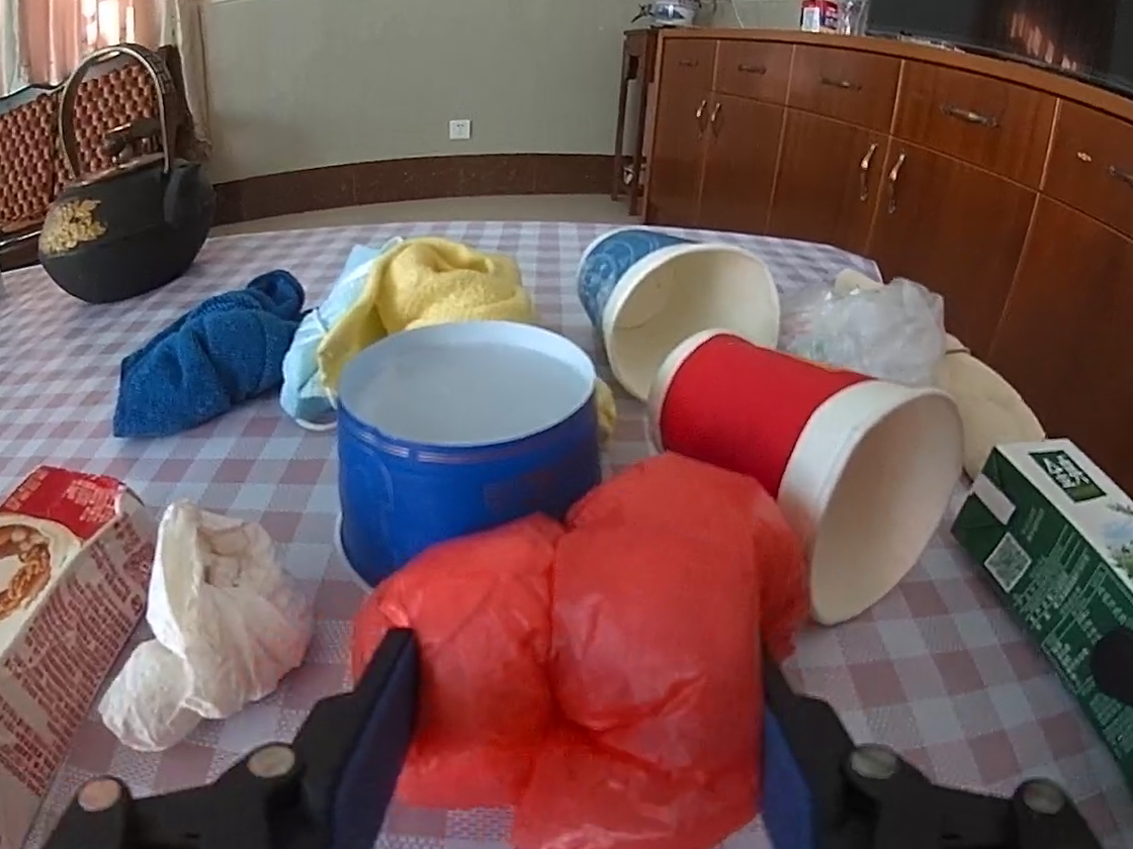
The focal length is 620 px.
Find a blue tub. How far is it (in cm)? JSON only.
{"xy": [464, 427], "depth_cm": 14.0}
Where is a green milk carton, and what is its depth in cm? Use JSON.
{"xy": [1071, 554], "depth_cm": 13.3}
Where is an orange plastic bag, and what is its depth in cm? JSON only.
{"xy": [475, 599], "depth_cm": 10.3}
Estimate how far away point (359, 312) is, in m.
0.207
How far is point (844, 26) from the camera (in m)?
1.294
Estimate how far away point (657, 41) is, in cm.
175.6
